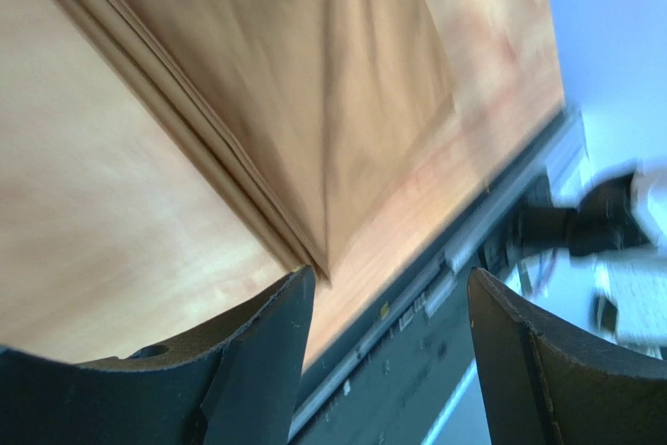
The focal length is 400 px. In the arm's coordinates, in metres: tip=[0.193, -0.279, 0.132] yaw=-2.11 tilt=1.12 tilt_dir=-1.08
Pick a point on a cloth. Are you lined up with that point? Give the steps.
Cloth: pixel (294, 86)
Spot straight below the gripper: (232, 256)
Gap right in the image ≈ 0.038 m
Gap up in the image ≈ 0.109 m
Image right, in the arm's axes = (cos(yaw), sin(yaw)) = (cos(-2.11), sin(-2.11)) = (-0.513, -0.858)
Image up, in the arm's axes = (-sin(yaw), cos(yaw)) = (0.858, -0.513)
Move = gap right × image right + gap up × image up = 0.038 × (-0.513, -0.858) + 0.109 × (0.858, -0.513) = (0.074, -0.089) m
New position = tip + move = (0.193, -0.279) + (0.074, -0.089) = (0.267, -0.368) m
Distance to move = √(0.074² + (-0.089)²) = 0.116 m
Lined up (within 0.02 m)? 0.116 ≥ 0.02, so no
